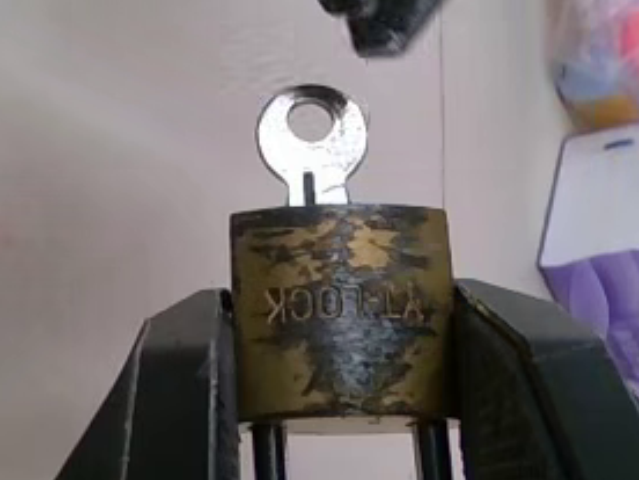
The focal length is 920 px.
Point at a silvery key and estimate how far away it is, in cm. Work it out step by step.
Location: (309, 142)
Edges: (258, 144), (366, 144)
Size in pixels = 366 - 258 = 108 px
True size ≈ 1.2 cm
Distance = focal length · true size / size in pixels = 920 · 1.2 / 108 = 10.2 cm
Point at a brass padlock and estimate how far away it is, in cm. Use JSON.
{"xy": [336, 311], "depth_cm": 9.1}
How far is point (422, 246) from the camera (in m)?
0.09
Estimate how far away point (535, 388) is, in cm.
7.2
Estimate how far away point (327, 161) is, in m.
0.10
